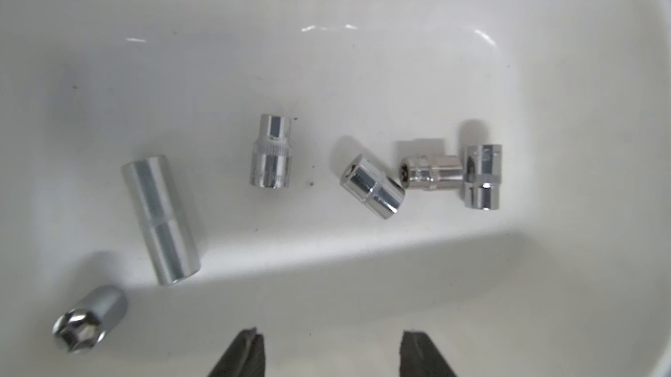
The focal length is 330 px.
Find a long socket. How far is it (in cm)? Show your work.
Location: (160, 222)
Endpoints: (141, 159), (182, 279)
Apparent size = sqrt((182 - 141)^2 + (279 - 159)^2) = 127 px
True size ≈ 4.9 cm
Distance = focal length * true size / apparent size = 330 * 4.9 / 127 = 12.7 cm
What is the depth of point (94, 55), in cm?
13.5
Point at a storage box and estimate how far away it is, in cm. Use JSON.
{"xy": [650, 13], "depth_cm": 10.8}
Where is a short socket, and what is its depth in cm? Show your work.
Location: (271, 158)
Endpoints: (268, 187), (274, 115)
Apparent size = sqrt((274 - 268)^2 + (187 - 115)^2) = 72 px
True size ≈ 3.1 cm
Distance = focal length * true size / apparent size = 330 * 3.1 / 72 = 14.2 cm
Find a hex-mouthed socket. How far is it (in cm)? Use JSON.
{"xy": [88, 321], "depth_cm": 13.1}
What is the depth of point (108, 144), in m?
0.14
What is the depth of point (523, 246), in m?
0.17
